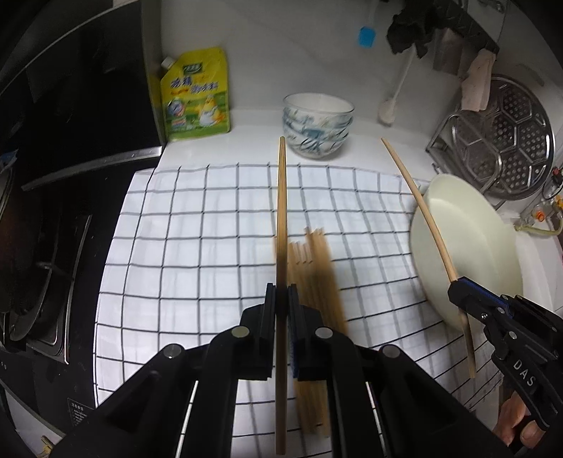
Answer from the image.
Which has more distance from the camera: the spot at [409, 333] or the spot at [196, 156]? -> The spot at [196, 156].
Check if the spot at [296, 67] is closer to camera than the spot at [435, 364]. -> No.
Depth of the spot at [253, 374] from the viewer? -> 66 millimetres.
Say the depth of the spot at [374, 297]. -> 250 millimetres.
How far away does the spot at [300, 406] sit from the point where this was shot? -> 170 millimetres.
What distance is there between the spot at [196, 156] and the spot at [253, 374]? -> 368 millimetres.
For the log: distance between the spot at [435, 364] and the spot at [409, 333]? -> 72 millimetres.
